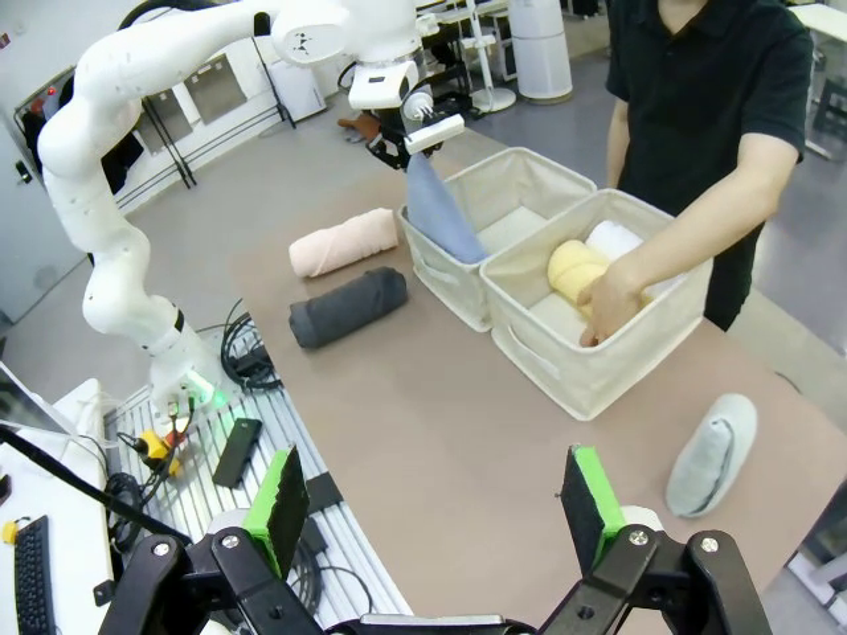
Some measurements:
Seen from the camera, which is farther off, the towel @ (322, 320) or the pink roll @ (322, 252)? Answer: pink roll
